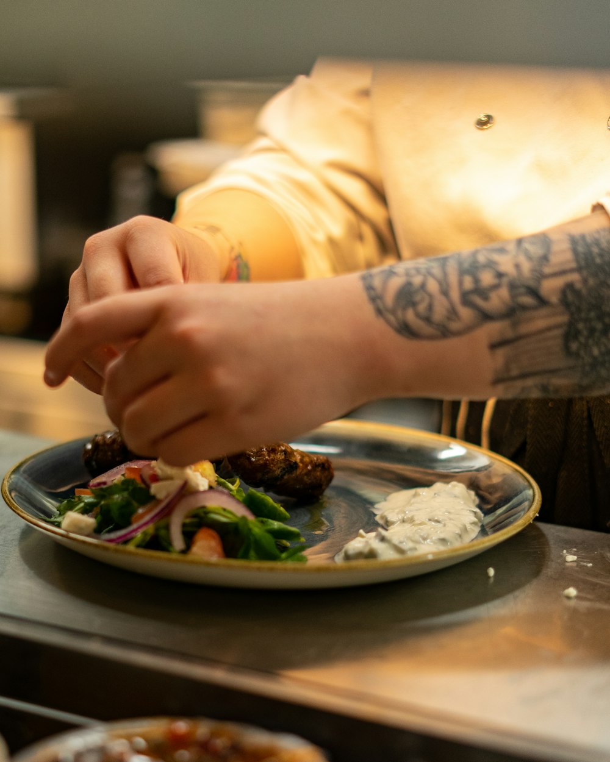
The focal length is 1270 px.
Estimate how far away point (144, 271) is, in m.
0.65
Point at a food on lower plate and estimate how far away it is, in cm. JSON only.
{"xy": [180, 514], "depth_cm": 59.7}
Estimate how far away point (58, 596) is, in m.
0.58
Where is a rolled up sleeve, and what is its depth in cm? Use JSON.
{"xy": [317, 170], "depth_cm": 90.3}
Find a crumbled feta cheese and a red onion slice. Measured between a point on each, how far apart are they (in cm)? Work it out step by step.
Crumbled feta cheese: pixel (182, 476), depth ≈ 61.0 cm
Red onion slice: pixel (146, 520), depth ≈ 59.6 cm
Difference in the image plane ≈ 2.5 cm
Depth difference = 61.0 - 59.6 = 1.4 cm
Distance = √(difference in the image plane² + depth difference²) = √(2.5² + 1.4²) = 2.9 cm
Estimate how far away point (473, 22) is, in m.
0.42
